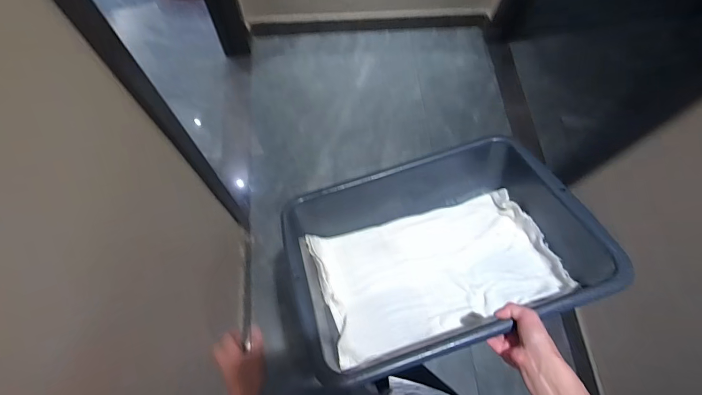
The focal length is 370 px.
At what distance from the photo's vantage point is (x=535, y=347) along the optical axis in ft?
1.568

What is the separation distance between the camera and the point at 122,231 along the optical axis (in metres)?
0.635

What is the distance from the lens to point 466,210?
82.7 cm

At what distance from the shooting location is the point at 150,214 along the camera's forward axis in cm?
69.8

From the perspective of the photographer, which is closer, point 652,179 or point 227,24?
point 652,179

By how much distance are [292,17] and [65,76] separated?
56.07 inches

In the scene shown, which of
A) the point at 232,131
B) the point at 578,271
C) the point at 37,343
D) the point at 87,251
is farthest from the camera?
the point at 232,131

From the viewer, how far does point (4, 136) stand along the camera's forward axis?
427 millimetres

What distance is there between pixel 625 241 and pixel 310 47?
1516 mm

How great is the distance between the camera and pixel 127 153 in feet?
2.106

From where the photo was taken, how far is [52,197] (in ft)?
1.651

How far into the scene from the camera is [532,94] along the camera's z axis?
1.745 meters

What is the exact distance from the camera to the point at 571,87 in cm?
164.6

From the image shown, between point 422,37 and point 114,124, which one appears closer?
point 114,124

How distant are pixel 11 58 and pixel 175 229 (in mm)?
420

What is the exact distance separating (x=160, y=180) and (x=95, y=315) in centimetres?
26.4

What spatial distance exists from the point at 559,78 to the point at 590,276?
1388mm

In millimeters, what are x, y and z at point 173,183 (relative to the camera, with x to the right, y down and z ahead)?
(-371, -30, 772)

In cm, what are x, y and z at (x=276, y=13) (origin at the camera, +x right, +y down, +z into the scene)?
(-34.5, -85.4, 170.8)

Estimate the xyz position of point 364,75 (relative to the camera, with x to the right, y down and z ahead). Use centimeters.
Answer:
(6.8, -59.4, 179.6)

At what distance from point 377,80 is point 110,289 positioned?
1.472 meters

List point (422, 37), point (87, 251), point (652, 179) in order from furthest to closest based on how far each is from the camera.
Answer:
point (422, 37), point (652, 179), point (87, 251)

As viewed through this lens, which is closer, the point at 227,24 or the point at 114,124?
the point at 114,124
